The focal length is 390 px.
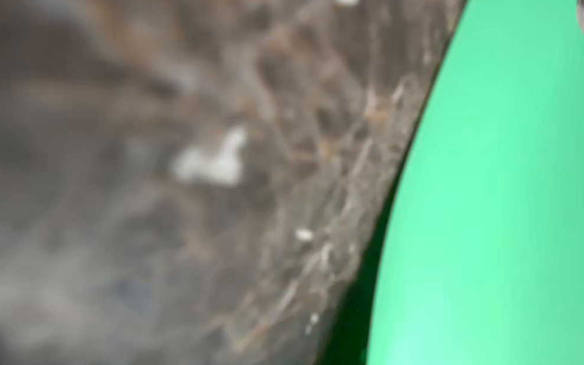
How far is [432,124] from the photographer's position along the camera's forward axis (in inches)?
2.52

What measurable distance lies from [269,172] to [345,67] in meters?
0.01

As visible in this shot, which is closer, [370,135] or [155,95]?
[155,95]

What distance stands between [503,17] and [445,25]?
0.02 m

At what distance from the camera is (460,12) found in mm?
60

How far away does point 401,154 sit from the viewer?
0.197ft

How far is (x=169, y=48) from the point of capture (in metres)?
0.03

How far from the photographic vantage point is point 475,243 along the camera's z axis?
8.9cm

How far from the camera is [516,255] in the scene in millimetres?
104

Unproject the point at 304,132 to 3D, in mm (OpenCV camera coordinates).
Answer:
(2, -5, 42)

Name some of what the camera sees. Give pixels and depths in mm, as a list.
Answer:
- sheet (506, 256): 101 mm

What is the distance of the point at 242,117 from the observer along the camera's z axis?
3.6cm

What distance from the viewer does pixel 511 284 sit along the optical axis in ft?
0.35

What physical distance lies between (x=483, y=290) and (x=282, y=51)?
0.294 ft

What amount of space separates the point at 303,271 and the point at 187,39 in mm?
28

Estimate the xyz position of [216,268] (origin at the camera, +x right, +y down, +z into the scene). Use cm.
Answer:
(-0.7, 0.8, 3.8)
